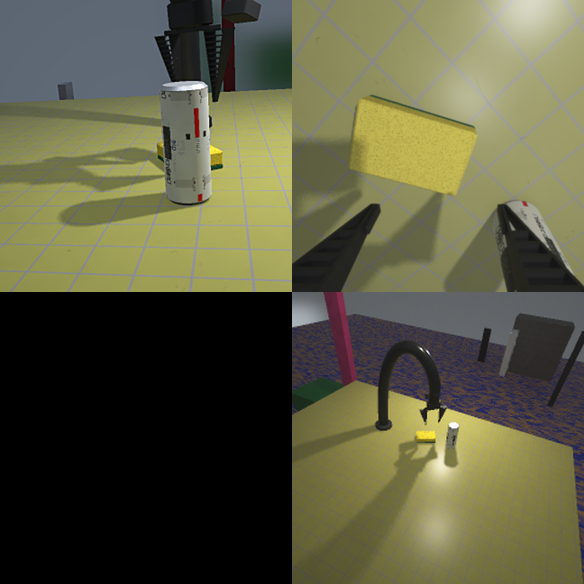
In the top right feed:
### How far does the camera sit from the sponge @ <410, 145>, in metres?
about 0.187 m

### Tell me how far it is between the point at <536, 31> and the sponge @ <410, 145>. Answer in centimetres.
about 13.8 cm

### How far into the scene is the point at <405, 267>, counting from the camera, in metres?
about 0.273 m

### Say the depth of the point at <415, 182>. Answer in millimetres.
about 199 mm

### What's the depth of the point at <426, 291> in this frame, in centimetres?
about 28.7 cm

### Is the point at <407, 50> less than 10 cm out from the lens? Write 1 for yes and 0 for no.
0

